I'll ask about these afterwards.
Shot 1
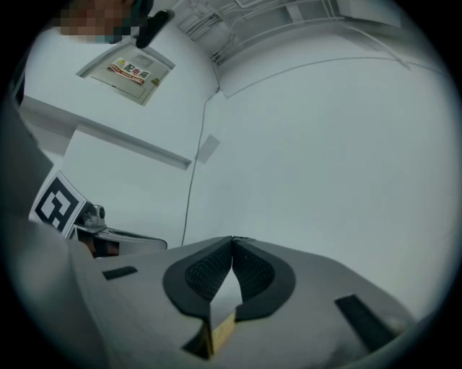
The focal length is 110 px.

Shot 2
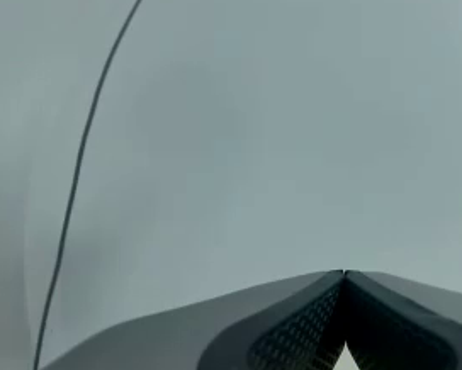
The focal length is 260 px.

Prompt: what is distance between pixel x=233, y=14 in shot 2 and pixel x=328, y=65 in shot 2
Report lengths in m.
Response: 0.219 m

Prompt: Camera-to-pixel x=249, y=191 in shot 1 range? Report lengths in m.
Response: 0.499 m

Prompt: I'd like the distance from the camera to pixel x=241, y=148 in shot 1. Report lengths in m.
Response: 0.576 m

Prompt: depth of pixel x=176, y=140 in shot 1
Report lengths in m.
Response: 0.549 m

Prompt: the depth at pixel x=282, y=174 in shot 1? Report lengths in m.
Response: 0.425 m

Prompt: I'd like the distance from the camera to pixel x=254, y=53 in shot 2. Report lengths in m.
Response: 0.460 m

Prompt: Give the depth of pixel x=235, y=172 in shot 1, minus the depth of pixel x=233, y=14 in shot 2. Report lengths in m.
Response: 0.111 m

